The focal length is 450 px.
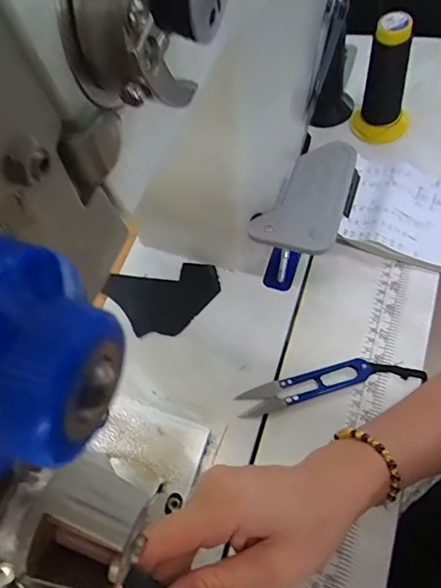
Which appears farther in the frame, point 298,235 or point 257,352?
point 257,352

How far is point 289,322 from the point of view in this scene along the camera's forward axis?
0.439m

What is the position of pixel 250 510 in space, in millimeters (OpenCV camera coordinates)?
(14, 100, 208)

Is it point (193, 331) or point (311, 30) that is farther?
point (193, 331)

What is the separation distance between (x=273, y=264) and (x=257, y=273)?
0.018 meters

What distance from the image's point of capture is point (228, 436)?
1.280ft

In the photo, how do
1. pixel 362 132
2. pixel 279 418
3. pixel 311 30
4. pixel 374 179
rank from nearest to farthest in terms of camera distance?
pixel 311 30 < pixel 279 418 < pixel 374 179 < pixel 362 132

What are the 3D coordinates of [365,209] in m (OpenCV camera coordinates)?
(0.149, -0.087, 0.466)

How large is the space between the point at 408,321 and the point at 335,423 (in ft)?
0.390

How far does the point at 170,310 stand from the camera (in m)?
0.438

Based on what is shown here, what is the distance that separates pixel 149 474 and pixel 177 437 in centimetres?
3.6

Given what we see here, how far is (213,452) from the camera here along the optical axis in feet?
1.270

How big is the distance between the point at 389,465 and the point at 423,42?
599 millimetres

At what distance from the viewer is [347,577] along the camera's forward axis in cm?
33.4

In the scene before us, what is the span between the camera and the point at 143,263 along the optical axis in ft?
1.528

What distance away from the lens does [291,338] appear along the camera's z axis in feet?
1.419

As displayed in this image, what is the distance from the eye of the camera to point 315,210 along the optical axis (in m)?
0.372

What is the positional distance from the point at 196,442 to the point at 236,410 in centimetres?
4.4

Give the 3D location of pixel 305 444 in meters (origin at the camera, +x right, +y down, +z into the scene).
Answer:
(0.072, 0.127, 0.381)

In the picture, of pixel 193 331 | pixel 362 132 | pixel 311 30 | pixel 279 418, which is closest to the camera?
pixel 311 30

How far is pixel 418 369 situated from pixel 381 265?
111 millimetres

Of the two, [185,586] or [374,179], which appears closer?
[185,586]

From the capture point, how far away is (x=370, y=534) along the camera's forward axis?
1.120 feet
